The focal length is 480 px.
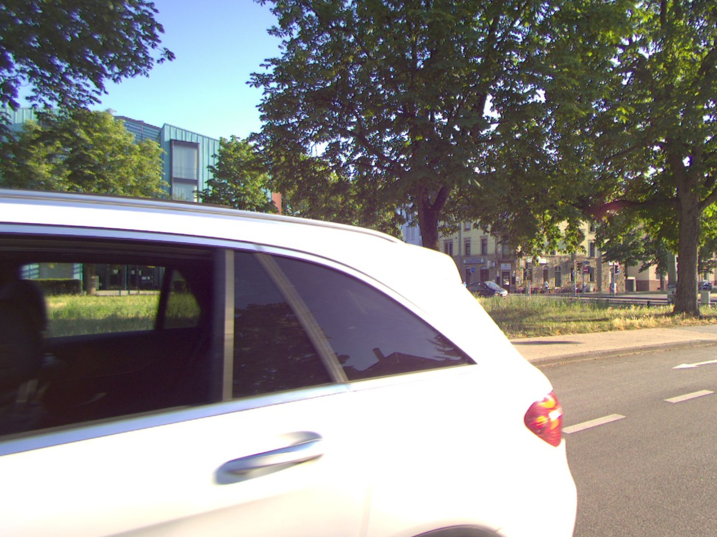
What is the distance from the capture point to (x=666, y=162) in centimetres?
1474

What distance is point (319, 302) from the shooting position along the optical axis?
100 inches

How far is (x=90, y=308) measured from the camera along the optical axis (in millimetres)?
2235

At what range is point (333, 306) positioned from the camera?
7.37 ft

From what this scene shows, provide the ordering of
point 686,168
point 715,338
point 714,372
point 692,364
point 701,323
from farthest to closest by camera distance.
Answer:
point 686,168, point 701,323, point 715,338, point 692,364, point 714,372

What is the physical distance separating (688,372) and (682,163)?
33.8ft

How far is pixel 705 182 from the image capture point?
15.5 metres

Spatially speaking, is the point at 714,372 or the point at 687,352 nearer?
the point at 714,372

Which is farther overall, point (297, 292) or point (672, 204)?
point (672, 204)

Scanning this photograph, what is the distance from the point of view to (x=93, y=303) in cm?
219

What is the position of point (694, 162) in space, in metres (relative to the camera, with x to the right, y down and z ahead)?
(10.23, -3.11, 13.92)

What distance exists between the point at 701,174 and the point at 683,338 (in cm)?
930

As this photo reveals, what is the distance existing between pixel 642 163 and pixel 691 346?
10.1m

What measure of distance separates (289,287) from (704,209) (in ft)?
56.3

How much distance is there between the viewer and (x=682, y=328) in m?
10.7

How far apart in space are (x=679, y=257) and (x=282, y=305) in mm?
15923

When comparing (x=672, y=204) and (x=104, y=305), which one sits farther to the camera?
(x=672, y=204)

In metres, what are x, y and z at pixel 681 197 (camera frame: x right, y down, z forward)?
(10.20, -2.18, 14.48)

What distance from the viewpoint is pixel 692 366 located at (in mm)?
6902

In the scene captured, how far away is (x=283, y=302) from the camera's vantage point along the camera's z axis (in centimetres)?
265

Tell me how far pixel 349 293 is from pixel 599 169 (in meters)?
18.0

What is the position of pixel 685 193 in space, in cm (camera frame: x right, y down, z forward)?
(1029, -228, 1439)

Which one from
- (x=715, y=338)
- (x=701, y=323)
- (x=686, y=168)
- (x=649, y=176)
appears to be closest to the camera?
(x=715, y=338)
